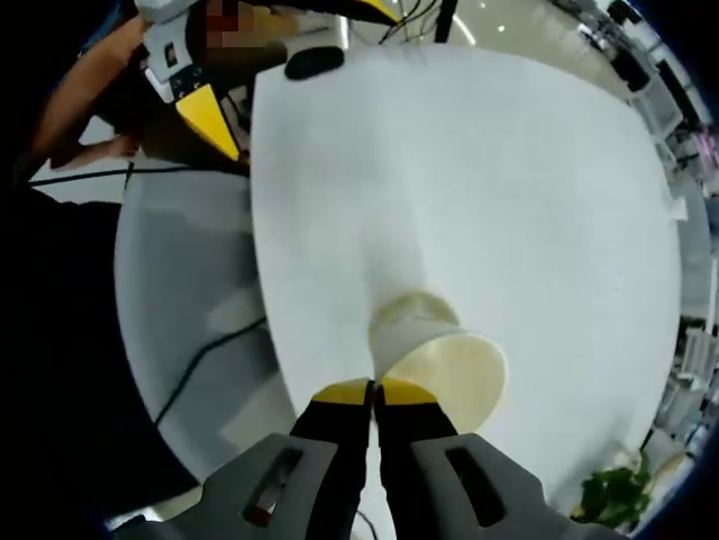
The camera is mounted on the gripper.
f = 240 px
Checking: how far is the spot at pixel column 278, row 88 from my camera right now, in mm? 275
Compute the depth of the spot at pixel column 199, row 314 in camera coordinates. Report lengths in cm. 22.9
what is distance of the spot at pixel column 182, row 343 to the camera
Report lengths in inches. 8.0
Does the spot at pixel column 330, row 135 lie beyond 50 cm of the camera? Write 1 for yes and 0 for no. 0
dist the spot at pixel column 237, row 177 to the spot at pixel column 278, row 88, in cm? 16.9
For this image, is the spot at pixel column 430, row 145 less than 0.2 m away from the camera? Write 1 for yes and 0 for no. 0
